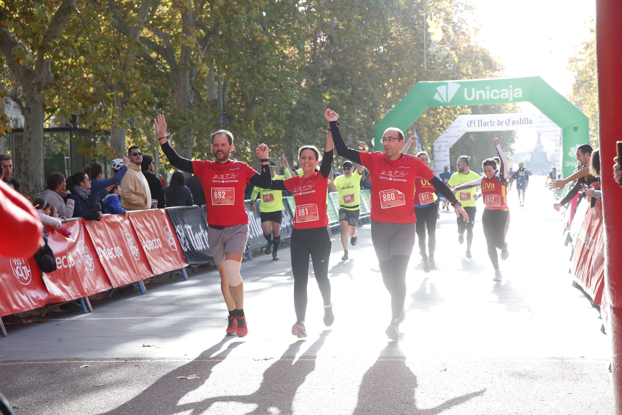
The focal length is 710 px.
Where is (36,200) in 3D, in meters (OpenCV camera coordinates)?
(-3.20, -0.08, 8.22)

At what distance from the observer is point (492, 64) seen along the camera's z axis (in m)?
51.0

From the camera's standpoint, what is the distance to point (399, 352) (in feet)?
19.7

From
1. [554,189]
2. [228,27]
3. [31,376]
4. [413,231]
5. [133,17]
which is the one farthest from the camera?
[228,27]

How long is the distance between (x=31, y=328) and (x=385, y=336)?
3.85m

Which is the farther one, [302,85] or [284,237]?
[302,85]

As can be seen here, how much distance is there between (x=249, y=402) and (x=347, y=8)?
25468 mm

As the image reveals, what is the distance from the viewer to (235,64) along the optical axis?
21.4 metres

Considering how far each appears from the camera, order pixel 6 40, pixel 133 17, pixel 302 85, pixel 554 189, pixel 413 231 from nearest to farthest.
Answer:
pixel 413 231
pixel 554 189
pixel 6 40
pixel 133 17
pixel 302 85

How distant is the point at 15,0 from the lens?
43.0 feet

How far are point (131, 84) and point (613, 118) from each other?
593 inches

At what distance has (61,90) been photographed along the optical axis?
14867mm

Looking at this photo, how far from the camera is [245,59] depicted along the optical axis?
21.4m

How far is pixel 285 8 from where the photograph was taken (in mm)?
22984

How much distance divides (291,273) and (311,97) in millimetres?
18149

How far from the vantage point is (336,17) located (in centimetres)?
2950

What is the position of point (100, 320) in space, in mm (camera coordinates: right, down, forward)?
(-2371, 1276, 7965)

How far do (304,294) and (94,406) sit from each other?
2.56 metres

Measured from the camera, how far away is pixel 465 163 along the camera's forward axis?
12.5 m

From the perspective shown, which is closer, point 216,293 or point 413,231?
point 413,231

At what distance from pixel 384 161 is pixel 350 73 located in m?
27.0

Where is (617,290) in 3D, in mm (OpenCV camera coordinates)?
(1058, 287, 2438)
